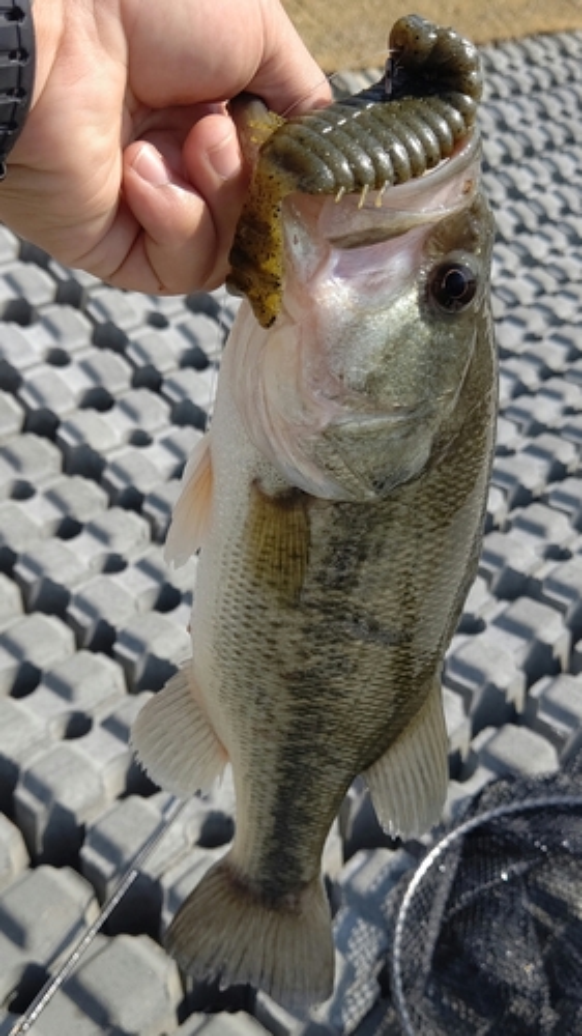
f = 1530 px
Physically, the largemouth bass is about 0.360 metres in length.
Width-wise, the largemouth bass comes in at 0.109 metres.
The estimated depth of the largemouth bass from the camera is 0.559 metres.
